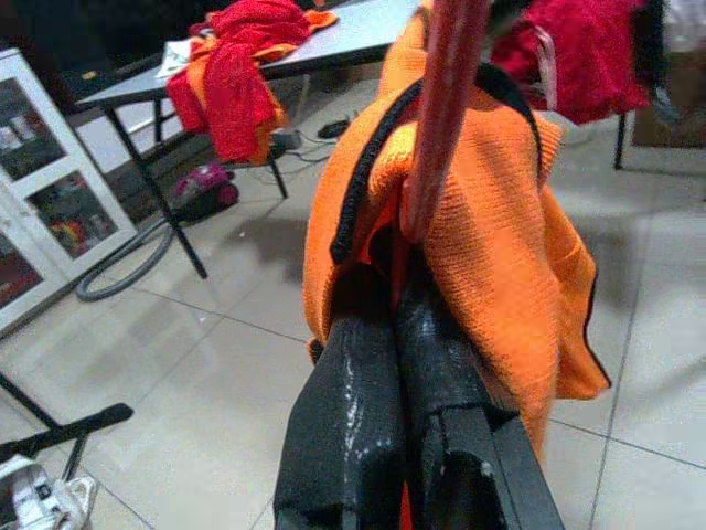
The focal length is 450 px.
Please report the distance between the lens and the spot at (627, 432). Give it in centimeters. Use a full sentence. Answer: The camera is separated from the spot at (627, 432) by 83.3 centimeters.
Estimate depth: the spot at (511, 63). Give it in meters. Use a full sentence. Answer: Along the camera's viewing axis, the spot at (511, 63) is 0.696 meters out.
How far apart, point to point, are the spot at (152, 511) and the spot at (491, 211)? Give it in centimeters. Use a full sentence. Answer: The actual distance between the spot at (152, 511) and the spot at (491, 211) is close to 109.1 centimeters.
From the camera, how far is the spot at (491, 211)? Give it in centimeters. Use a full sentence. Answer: In this image, the depth of the spot at (491, 211) is roughly 8.7 centimeters.
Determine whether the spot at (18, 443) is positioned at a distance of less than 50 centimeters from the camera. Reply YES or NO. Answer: NO
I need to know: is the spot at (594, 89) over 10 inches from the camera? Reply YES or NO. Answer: YES
